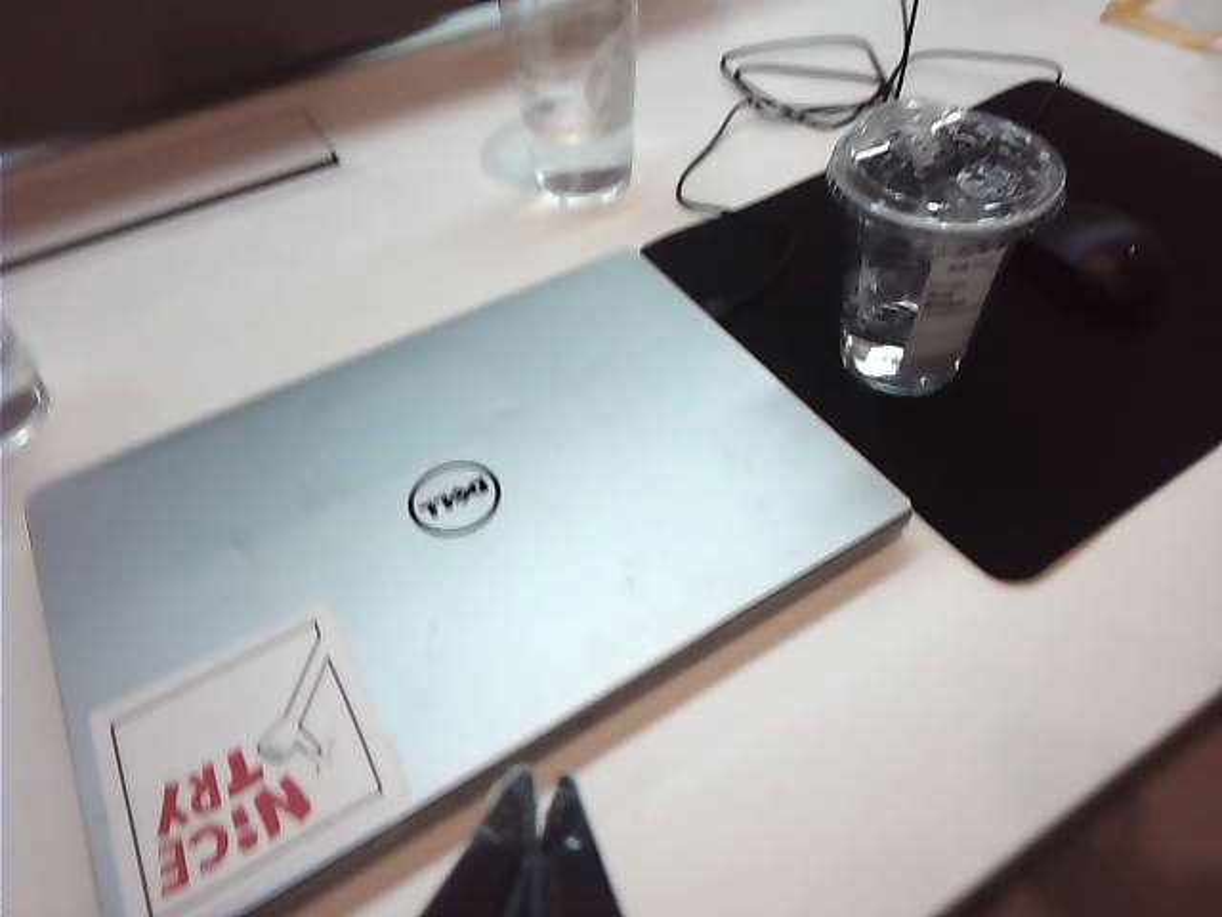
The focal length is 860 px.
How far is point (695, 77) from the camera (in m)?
0.670
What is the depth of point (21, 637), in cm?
36.5
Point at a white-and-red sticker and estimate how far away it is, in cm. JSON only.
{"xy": [237, 776], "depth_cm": 30.0}
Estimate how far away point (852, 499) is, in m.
0.367
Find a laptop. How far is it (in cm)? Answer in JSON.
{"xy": [459, 554], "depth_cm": 35.7}
